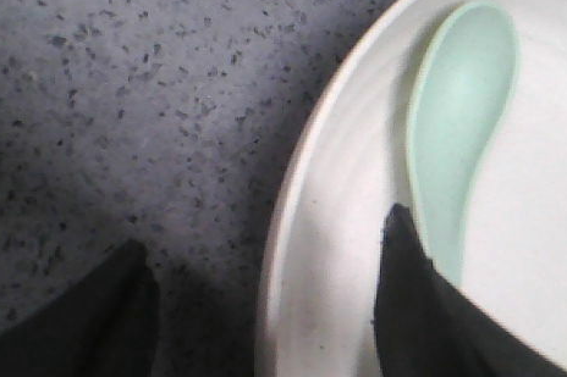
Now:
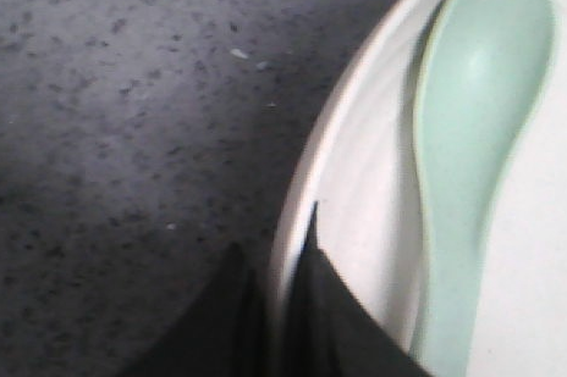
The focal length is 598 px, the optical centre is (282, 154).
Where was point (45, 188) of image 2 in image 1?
[171, 207]
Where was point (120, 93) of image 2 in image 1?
[240, 119]
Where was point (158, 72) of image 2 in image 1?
[274, 100]
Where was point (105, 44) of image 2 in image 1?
[229, 73]
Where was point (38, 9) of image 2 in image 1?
[173, 39]
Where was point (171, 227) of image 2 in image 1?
hidden
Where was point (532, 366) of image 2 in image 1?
out of view
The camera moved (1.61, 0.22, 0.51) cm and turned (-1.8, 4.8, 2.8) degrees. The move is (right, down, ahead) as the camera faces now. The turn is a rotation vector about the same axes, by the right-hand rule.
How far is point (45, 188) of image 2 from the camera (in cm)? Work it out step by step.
In image 1: (171, 207)
Lens distortion: small
Without the rotation = (171, 207) rotated by (1.8, -4.8, -2.8) degrees = (121, 196)
Shift in x = 121 − 45 = 76 px
Pixels from centre = 121 − 282 = -161 px
Depth = (focal length × move right − pixels from centre × move ahead) ÷ shift = (598 × 1.61 − (-161) × 0.51) ÷ 76 = (962.78 − (-82.11)) ÷ 76 = 1044.89 ÷ 76 = 13.7 cm
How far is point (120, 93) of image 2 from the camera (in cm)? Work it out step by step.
In image 1: (240, 119)
Lens distortion: small
Without the rotation = (240, 119) rotated by (1.8, -4.8, -2.8) degrees = (187, 103)
Shift in x = 187 − 120 = 67 px
Pixels from centre = 187 − 282 = -95 px
Depth = (focal length × move right − pixels from centre × move ahead) ÷ shift = (598 × 1.61 − (-95) × 0.51) ÷ 67 = (962.78 − (-48.45)) ÷ 67 = 1011.23 ÷ 67 = 15.1 cm
